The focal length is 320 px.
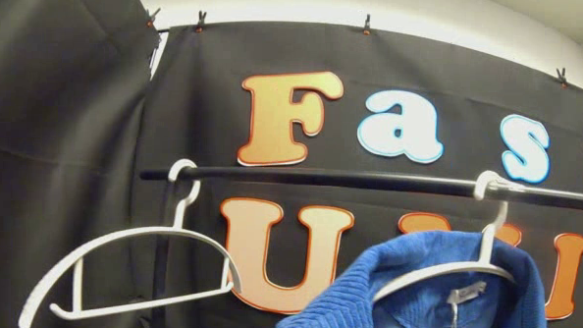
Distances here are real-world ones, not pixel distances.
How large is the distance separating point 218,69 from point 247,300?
775 millimetres

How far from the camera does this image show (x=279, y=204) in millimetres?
763

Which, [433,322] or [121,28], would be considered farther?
[121,28]

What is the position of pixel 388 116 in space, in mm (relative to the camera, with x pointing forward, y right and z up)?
(805, 253, 152)

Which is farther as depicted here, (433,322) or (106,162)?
(106,162)

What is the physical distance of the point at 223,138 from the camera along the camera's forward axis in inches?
33.87

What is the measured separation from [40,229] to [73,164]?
0.625 feet

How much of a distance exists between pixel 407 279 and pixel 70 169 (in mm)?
708

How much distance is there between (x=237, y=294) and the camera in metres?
0.724

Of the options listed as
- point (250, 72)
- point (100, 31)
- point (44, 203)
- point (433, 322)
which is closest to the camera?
point (433, 322)

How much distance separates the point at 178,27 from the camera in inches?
40.89

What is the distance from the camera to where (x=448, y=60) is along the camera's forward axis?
33.51 inches

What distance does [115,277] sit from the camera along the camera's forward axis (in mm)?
670

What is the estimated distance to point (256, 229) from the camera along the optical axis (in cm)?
75.1

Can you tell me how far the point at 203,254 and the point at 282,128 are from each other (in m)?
0.438

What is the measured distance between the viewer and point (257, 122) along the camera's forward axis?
0.854 metres

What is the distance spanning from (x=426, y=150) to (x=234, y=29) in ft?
2.522

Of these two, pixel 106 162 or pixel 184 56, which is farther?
pixel 184 56

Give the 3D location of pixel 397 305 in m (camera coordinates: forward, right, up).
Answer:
(0.196, 0.078, -0.114)

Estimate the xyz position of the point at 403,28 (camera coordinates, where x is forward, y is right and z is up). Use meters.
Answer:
(0.938, 0.364, 0.545)

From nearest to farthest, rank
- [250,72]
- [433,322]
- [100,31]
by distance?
[433,322] < [100,31] < [250,72]

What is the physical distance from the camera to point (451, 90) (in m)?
0.811

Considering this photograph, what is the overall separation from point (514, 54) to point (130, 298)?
1.536 meters
